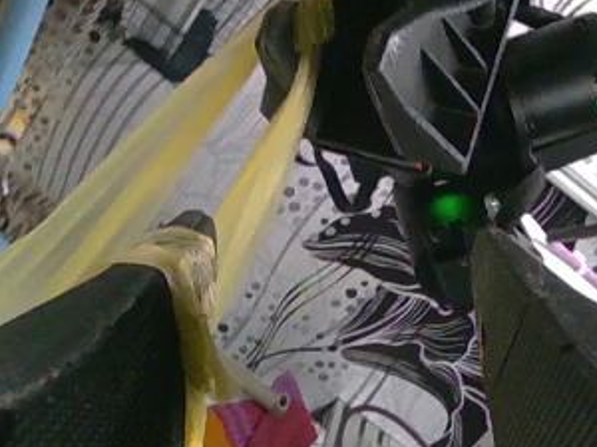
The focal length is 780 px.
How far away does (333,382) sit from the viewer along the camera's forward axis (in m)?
1.067

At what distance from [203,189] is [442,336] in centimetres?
35.6

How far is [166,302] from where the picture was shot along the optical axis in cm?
11.2

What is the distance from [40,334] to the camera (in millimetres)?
90

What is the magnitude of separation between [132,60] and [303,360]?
1.487 feet

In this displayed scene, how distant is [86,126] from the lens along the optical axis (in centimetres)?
98.6

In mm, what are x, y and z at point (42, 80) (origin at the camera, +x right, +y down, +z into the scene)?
(-317, -180, 972)

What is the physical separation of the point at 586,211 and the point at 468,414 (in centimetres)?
33.0

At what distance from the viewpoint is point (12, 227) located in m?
0.864

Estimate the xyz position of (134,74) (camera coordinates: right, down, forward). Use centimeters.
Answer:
(-19.8, -18.2, 93.8)

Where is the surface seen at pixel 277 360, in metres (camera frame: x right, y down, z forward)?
(-0.026, 0.184, 1.076)

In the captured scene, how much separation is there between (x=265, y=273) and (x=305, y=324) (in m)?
0.088

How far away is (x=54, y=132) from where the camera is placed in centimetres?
100.0

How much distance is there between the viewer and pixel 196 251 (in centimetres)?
13.1

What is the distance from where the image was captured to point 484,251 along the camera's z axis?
0.135 m

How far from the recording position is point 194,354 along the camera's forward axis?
0.129 metres
